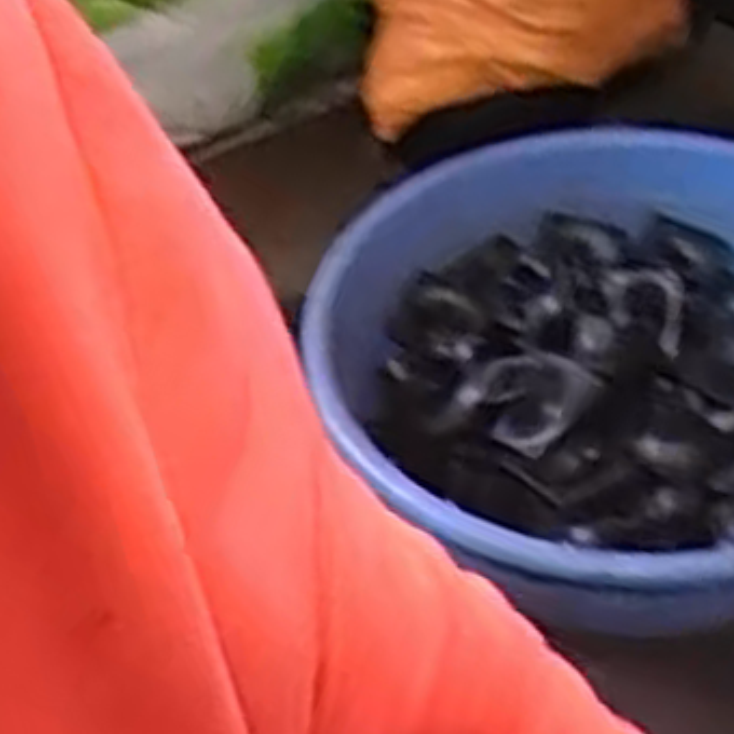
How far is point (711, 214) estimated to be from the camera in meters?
1.634

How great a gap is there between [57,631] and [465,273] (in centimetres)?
151.7

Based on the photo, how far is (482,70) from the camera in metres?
1.695

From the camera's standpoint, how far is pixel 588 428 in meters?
1.371

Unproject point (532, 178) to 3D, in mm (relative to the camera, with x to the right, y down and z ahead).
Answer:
(185, -209, 1665)

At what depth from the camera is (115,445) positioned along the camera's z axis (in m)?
0.182

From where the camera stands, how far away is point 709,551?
4.005ft

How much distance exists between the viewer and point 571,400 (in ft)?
4.374

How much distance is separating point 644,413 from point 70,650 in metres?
1.206

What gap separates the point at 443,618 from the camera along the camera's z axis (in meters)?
0.329

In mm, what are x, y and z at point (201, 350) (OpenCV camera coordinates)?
(-24, -2, 220)

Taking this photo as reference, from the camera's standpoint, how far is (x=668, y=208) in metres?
1.654

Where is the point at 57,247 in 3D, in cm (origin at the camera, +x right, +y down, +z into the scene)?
(-3.6, -1.4, 18.2)

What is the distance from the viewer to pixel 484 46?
5.512 feet
